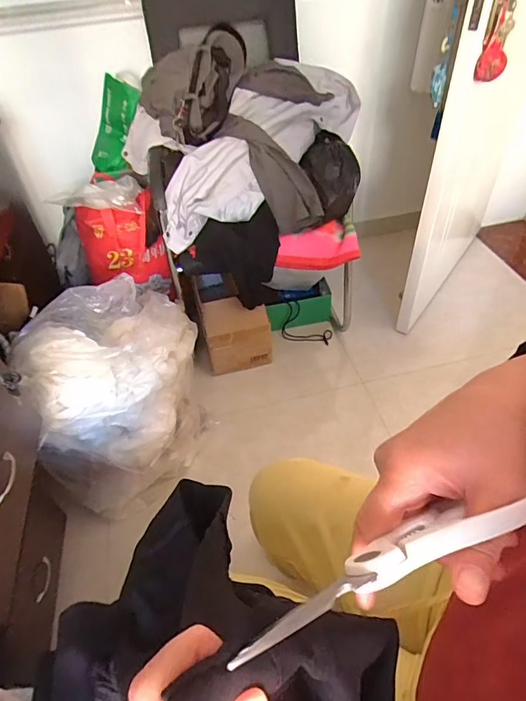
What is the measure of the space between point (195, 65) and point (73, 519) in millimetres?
1121

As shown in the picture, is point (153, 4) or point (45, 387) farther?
point (153, 4)

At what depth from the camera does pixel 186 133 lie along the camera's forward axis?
1.08 m

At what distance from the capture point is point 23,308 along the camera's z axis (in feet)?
3.58

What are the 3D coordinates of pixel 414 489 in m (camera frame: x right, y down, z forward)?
(0.085, 0.078, 0.240)

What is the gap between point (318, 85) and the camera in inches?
45.89

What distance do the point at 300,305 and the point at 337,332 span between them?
0.17 m

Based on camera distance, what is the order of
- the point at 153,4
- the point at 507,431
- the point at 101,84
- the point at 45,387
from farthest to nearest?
the point at 101,84 > the point at 153,4 > the point at 45,387 > the point at 507,431

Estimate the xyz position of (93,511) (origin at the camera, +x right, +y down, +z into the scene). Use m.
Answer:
(-0.421, 0.401, 1.071)

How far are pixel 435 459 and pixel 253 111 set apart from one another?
1.04 metres

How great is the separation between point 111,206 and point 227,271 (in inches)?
13.36

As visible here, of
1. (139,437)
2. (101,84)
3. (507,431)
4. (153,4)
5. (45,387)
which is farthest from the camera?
(101,84)

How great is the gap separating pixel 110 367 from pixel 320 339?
84.3 centimetres

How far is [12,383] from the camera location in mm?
611

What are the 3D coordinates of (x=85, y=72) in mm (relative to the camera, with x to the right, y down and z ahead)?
(-476, -744, 1149)

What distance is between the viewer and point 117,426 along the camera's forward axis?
924mm

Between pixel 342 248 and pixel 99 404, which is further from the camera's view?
pixel 342 248

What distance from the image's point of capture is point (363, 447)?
4.156 feet

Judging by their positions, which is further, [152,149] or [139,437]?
[152,149]

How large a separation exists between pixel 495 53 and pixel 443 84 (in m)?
0.11

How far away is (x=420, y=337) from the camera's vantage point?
1555 millimetres

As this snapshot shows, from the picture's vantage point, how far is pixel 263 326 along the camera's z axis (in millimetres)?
1355

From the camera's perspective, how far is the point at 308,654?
0.622 ft
